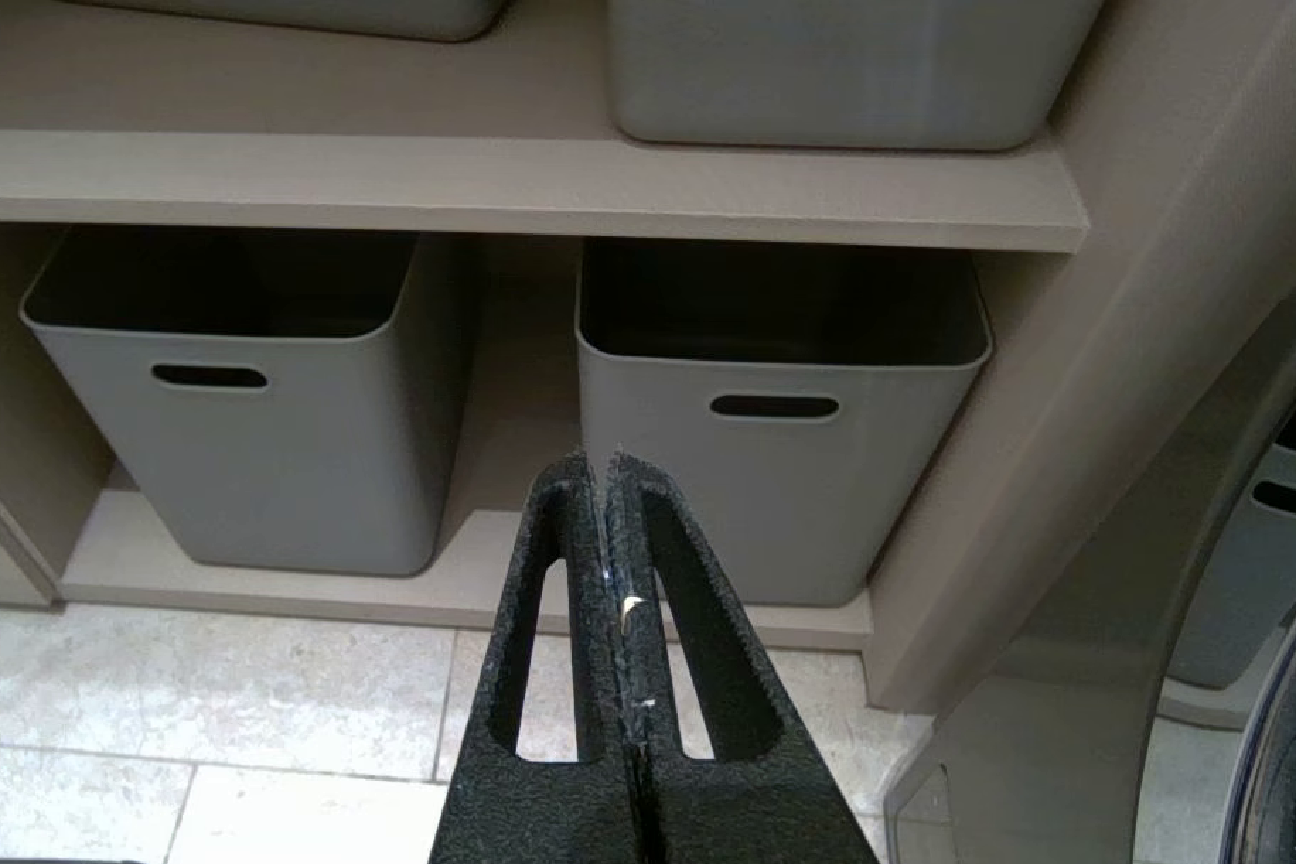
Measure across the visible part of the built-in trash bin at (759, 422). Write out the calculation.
True size ≈ 22.9 cm
Edge pixels: (582, 416), (942, 430)
Size in the image = √((942 - 582)² + (430 - 416)²) = 360 px
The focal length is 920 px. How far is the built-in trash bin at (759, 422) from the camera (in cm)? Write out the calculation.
Depth = focal length × true size / size in the image = 920 × 22.9 / 360 = 58.5 cm
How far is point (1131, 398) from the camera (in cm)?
45.9
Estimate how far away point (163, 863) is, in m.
0.71
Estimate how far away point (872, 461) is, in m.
0.61
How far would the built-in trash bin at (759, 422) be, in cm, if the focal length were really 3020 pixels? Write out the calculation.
Depth = focal length × true size / size in the image = 3020 × 22.9 / 360 = 192.1 cm
